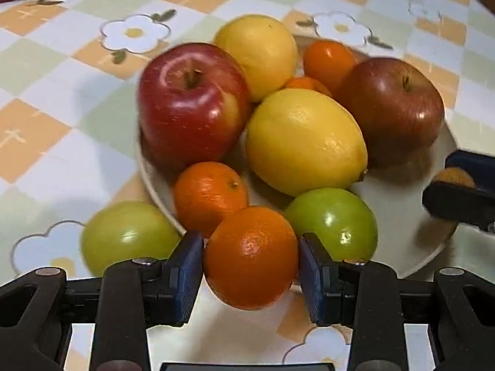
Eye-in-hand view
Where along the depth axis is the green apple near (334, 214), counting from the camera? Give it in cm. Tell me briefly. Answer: In this image, the depth of the green apple near (334, 214) is roughly 18.5 cm.
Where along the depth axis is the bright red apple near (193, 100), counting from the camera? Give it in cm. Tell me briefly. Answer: In this image, the depth of the bright red apple near (193, 100) is roughly 20.9 cm.
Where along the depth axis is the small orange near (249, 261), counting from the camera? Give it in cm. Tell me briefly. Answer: In this image, the depth of the small orange near (249, 261) is roughly 14.3 cm.
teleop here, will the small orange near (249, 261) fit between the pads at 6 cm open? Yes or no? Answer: Yes
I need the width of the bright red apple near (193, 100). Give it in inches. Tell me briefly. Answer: The breadth of the bright red apple near (193, 100) is about 2.2 in.
